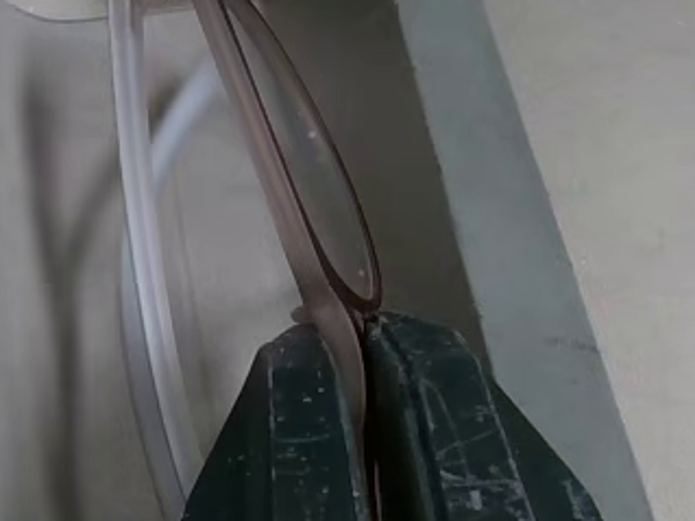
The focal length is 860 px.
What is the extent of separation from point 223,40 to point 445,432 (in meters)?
0.08

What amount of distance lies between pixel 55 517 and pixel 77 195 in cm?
5.2

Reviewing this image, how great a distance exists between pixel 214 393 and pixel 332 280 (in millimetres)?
35

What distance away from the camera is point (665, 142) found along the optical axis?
16.5cm

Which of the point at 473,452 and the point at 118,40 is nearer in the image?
the point at 473,452

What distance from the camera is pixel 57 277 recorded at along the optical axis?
0.432ft

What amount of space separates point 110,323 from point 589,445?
0.07 m

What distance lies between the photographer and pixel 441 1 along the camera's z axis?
0.14m

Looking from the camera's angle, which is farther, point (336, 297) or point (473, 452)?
point (336, 297)

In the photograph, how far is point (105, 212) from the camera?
139 mm

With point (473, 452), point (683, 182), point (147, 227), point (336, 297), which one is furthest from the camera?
point (683, 182)

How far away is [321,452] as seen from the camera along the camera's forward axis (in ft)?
0.24

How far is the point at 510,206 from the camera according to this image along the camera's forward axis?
12.4 cm

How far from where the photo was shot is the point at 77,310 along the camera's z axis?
0.430 feet

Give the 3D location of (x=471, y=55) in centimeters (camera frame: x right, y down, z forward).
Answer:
(1.9, -3.2, 13.6)

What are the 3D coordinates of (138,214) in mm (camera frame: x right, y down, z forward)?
(-32, -7, 129)

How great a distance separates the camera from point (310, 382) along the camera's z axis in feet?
0.26
